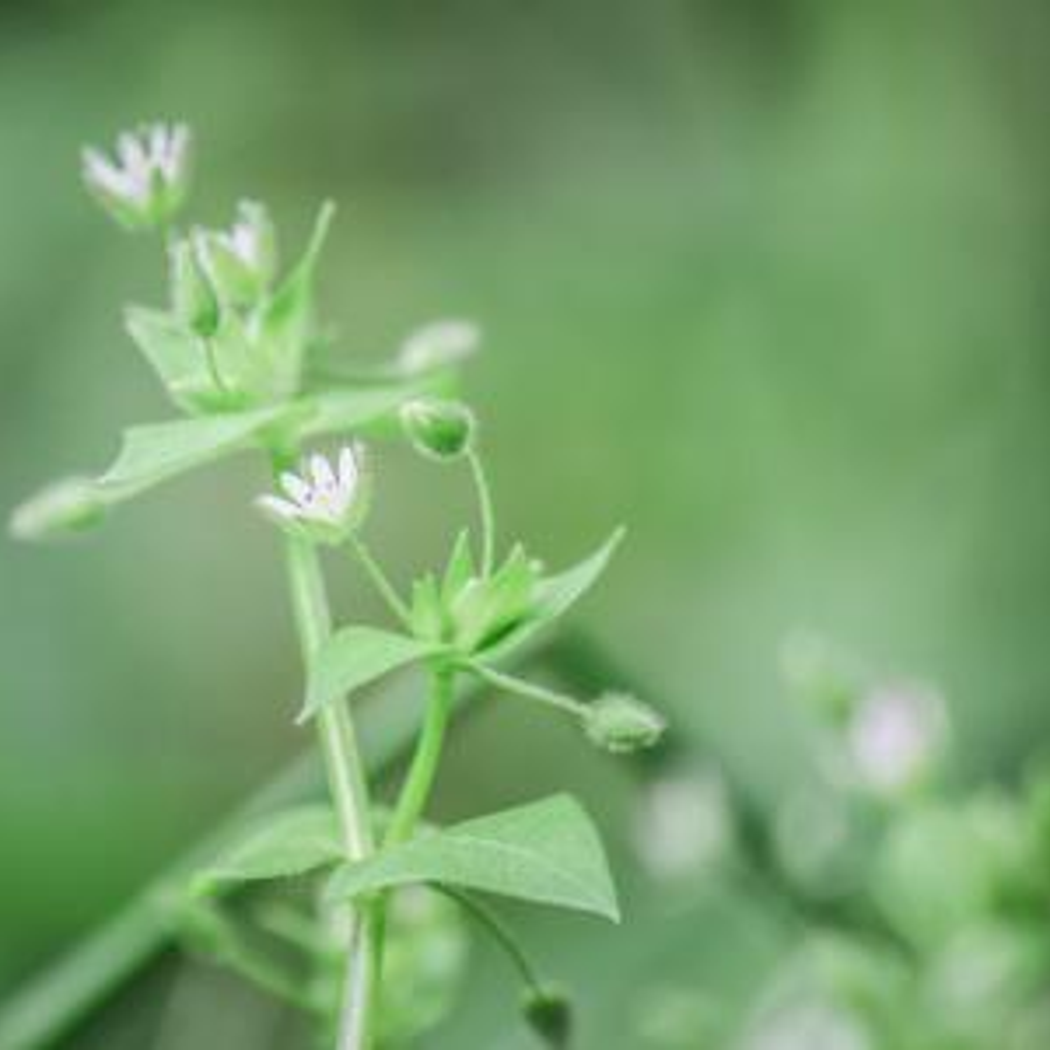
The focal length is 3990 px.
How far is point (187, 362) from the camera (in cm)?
32.7
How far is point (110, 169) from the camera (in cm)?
33.7
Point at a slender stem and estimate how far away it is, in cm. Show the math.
Location: (425, 757)
Opposite edges: (393, 845), (449, 670)
Apparent size = √((449 - 393)² + (845 - 670)²) = 184 px
Physical size ≈ 1.4 cm
Distance = focal length × physical size / apparent size = 3990 × 1.4 / 184 = 30.4 cm
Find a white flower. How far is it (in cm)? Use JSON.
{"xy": [323, 498], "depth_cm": 31.2}
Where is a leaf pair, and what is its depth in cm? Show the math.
Location: (439, 855)
Opposite edges: (211, 862), (607, 862)
Apparent size = 607 - 211 = 396 px
Physical size ≈ 3.0 cm
Distance = focal length × physical size / apparent size = 3990 × 3.0 / 396 = 30.2 cm
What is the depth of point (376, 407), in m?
0.325
